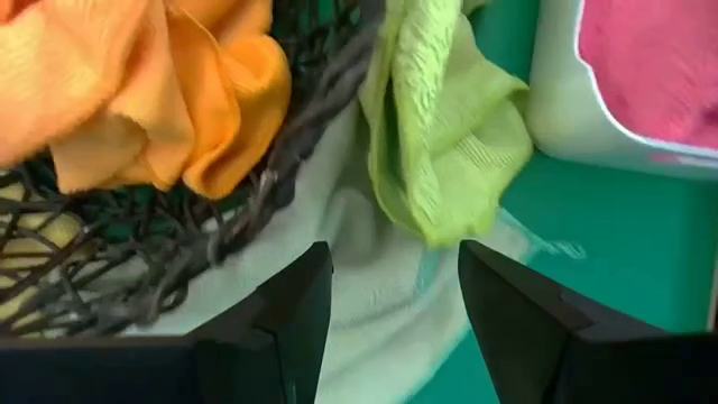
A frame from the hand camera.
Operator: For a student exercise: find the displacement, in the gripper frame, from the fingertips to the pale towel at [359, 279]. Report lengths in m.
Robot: Left: 0.010 meters, down: 0.034 meters, forward: 0.043 meters
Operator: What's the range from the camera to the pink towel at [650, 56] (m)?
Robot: Approx. 0.144 meters
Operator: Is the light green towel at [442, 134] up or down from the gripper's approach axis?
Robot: Up
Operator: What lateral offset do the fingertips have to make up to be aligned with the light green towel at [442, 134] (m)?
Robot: Right: 0.029 meters
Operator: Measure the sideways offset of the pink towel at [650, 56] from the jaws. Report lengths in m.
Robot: Right: 0.106 meters
